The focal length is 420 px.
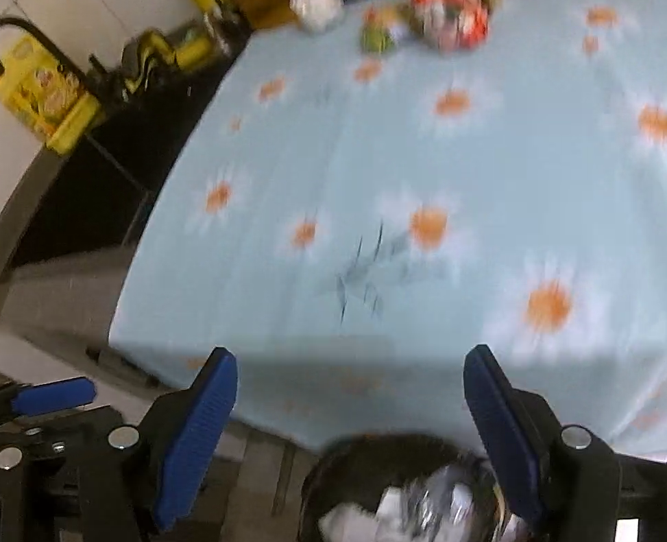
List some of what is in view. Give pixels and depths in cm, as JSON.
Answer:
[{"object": "green wrapper", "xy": [383, 33], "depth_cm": 30.6}, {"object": "dark sink", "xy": [92, 201], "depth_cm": 68.1}, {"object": "crumpled white ball", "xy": [318, 5], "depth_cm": 37.4}, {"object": "yellow oil jug", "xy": [44, 91], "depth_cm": 58.1}, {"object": "red-and-white wrapper", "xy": [452, 19], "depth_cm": 25.2}]

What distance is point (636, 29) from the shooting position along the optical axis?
0.702 ft

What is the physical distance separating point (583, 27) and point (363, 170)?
21.0cm

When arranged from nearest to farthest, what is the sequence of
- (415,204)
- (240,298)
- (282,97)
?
(415,204) → (240,298) → (282,97)

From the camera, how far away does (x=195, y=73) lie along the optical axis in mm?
526

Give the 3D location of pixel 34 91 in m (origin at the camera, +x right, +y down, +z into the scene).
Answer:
(-0.544, -0.313, 0.566)

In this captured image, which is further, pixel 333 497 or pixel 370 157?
pixel 333 497

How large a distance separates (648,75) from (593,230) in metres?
0.135

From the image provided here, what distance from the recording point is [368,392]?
25.0 centimetres

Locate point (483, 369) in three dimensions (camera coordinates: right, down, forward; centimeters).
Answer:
(3.9, 2.6, 10.2)

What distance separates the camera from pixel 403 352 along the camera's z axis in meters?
0.185

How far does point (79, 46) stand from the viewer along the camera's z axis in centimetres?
63.5

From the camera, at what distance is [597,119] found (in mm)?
195

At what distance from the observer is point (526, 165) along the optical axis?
203mm

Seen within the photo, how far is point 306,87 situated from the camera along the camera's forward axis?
347 millimetres

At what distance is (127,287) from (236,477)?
1008 millimetres

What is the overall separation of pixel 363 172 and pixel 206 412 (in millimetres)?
194

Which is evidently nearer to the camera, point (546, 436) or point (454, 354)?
point (546, 436)
